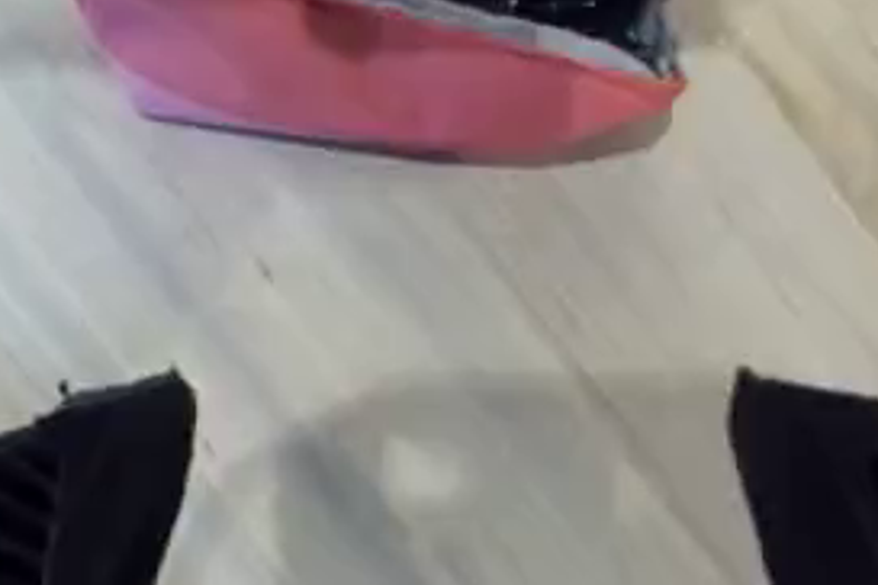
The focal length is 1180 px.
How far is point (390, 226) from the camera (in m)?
0.485
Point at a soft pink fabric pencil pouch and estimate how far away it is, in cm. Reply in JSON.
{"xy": [445, 33], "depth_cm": 40.4}
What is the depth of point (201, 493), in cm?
48.4
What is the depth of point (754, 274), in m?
0.492
